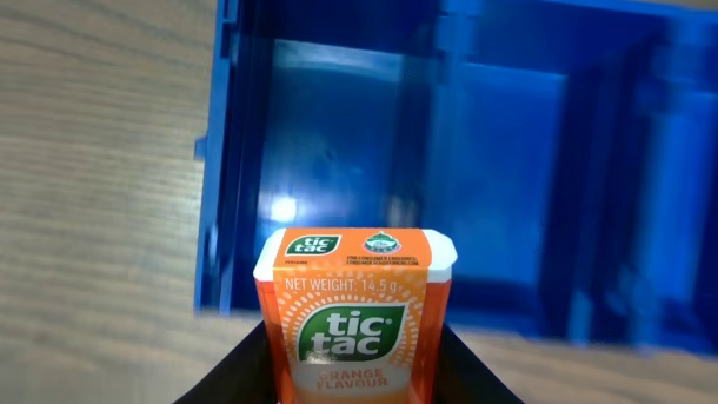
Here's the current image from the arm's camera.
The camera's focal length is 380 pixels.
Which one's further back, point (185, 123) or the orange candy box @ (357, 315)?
Point (185, 123).
